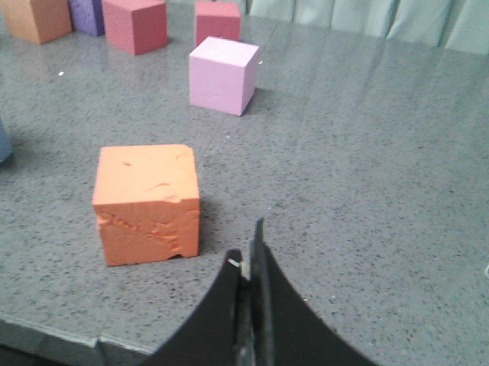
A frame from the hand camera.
[request] What's the minimum gripper opening that fits around the block at <147, 209>?
[reply] Approximately 6.2 centimetres.
[request] What's the camera depth reading for the block at <147, 209>?
[reply] I'd say 23.3 centimetres.
